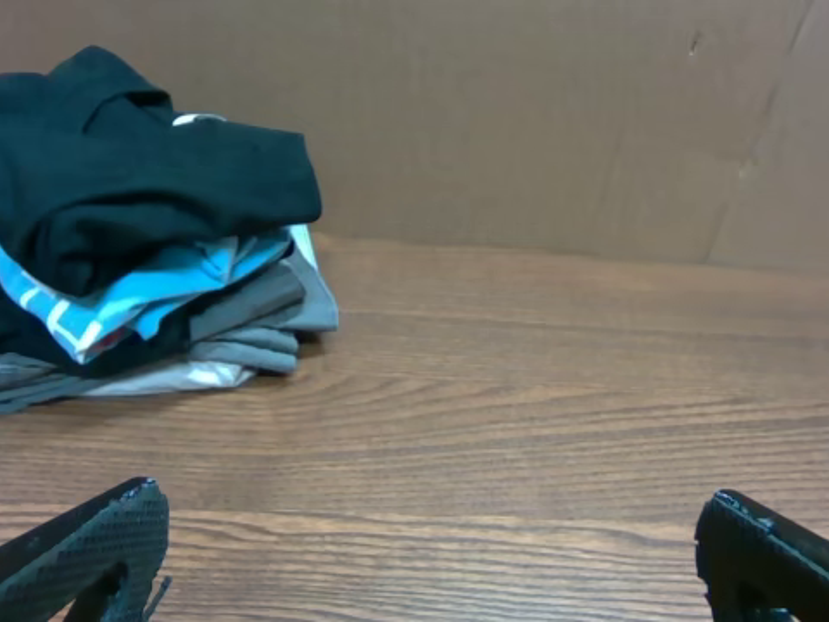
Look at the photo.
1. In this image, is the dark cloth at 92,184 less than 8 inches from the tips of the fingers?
No.
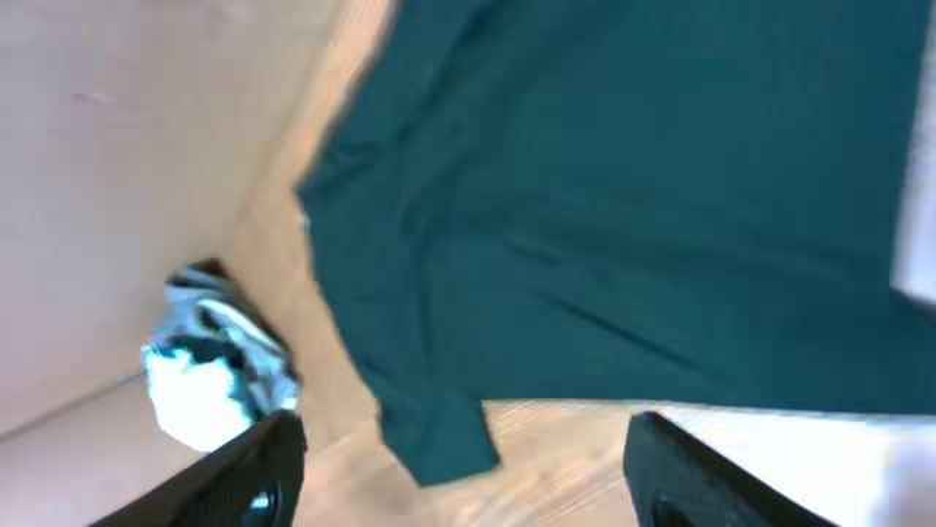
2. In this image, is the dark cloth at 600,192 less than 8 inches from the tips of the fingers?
No.
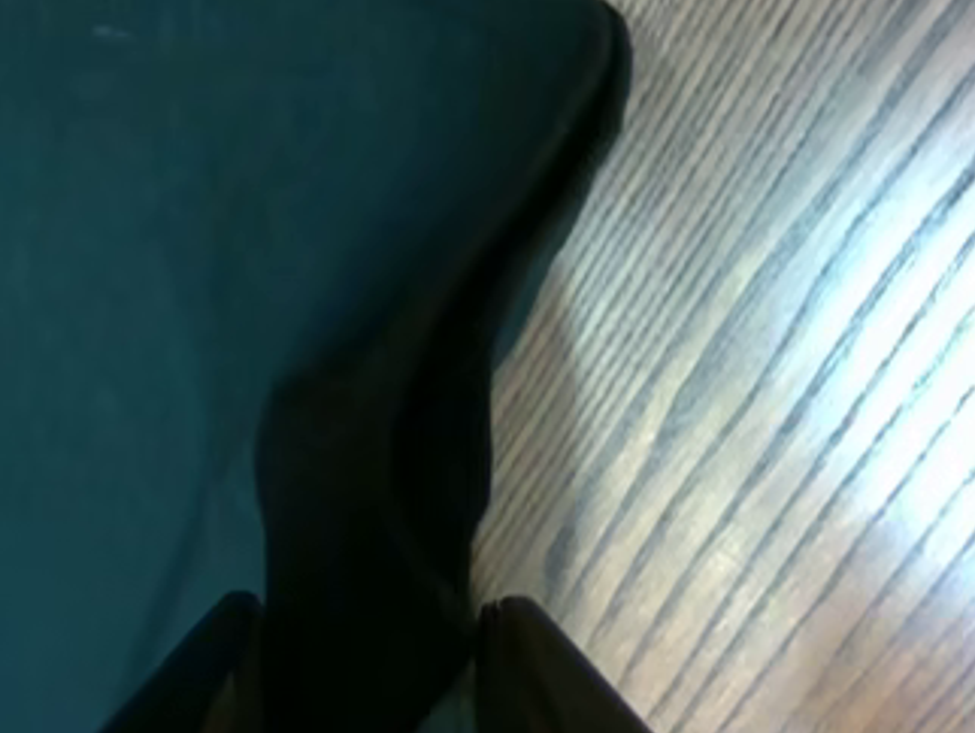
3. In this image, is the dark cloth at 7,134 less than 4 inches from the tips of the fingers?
No.
